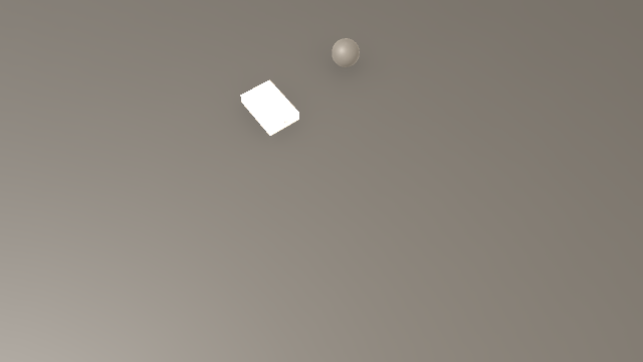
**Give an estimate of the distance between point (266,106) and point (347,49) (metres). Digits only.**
0.104

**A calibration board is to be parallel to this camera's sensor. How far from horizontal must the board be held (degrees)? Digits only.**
30

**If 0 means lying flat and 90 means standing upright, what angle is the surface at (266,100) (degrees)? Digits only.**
0

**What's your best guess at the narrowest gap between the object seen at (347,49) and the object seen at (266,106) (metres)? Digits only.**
0.071

